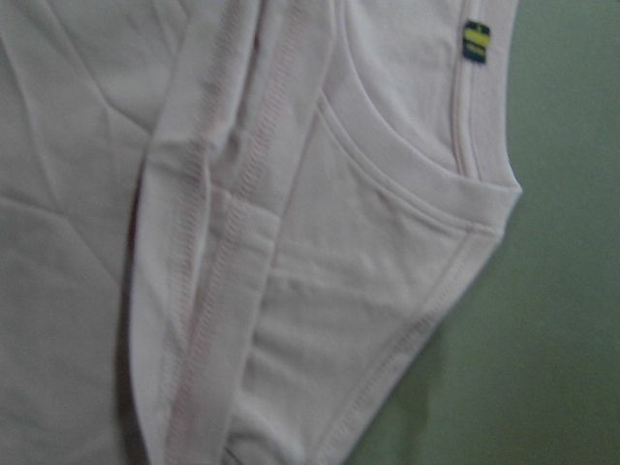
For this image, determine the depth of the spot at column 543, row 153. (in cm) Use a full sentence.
In camera coordinates, the spot at column 543, row 153 has a depth of 19.6 cm.
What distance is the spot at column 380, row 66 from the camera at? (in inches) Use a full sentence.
The spot at column 380, row 66 appears at a camera distance of 7.2 in.
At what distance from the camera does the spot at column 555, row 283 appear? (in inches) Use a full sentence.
Measured from the camera, the spot at column 555, row 283 is 7.6 in away.
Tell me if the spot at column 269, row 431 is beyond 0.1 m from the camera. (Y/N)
Y
